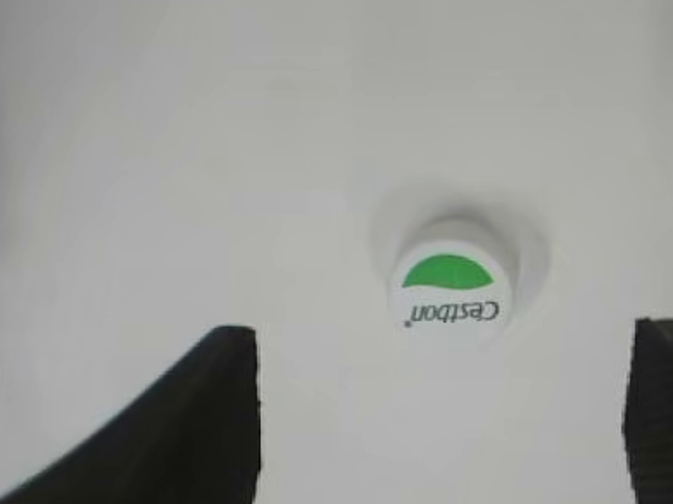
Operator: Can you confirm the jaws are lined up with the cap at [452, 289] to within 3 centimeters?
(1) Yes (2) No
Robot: (1)
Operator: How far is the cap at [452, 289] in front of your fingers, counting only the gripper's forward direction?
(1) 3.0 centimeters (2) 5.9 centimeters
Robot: (2)
